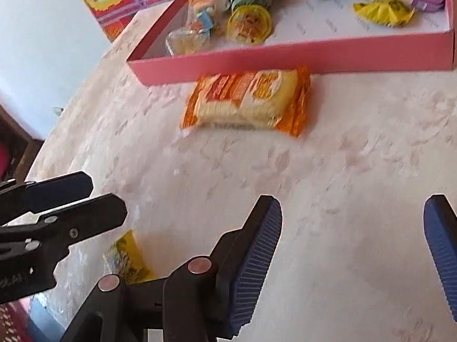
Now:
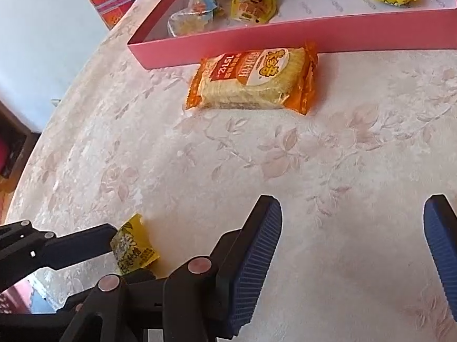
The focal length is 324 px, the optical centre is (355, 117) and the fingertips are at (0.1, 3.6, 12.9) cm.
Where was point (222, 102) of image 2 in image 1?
[217, 123]
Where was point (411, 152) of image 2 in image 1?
[399, 176]
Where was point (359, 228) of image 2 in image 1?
[348, 249]
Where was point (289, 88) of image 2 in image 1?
[281, 111]
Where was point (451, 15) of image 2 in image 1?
[442, 37]
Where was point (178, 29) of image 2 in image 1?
[176, 47]
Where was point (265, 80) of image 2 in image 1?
[259, 102]
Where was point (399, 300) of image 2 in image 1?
[385, 318]
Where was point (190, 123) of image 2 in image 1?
[186, 142]
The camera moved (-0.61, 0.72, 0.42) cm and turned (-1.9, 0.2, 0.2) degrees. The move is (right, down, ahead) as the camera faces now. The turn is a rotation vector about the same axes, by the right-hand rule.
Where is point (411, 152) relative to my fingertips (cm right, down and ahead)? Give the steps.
Match in image 1: (399, 176)
Lens distortion: small
Without the rotation = (399, 176) rotated by (1.9, -0.2, -0.2) degrees = (398, 165)
Parallax in x = 398 - 411 = -13 px
Pixels from centre = 398 - 355 = 43 px
Depth = (focal length * move right - pixels from centre * move ahead) / parallax = (324 * (-0.61) - 43 * 0.42) / (-13) = (-197.64 - 18.06) / (-13) = -215.7 / (-13) = 16.6 cm
Right of the camera = (x - centre x) * depth / focal length = (411 - 355) * 16.6 / 324 = 2.9 cm
Down from the camera = (y - centre y) * depth / focal length = (152 - 117) * 16.6 / 324 = 1.8 cm
Offset = (right, down, depth) - fingertips = (2.9, 1.8, 16.6) - (0.1, 3.6, 12.9) = (2.8, -1.8, 3.7) cm
Between the fingers? no
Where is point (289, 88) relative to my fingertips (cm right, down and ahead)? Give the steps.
Match in image 1: (281, 111)
Lens distortion: too large to triangulate
Depth: about 18.1 cm
Right of the camera = (x - centre x) * depth / focal length = (289 - 355) * 18.1 / 324 = -3.7 cm
Down from the camera = (y - centre y) * depth / focal length = (88 - 117) * 18.1 / 324 = -1.6 cm
Offset = (right, down, depth) - fingertips = (-3.7, -1.6, 18.1) - (0.1, 3.6, 12.9) = (-3.8, -5.2, 5.2) cm
Between the fingers? no
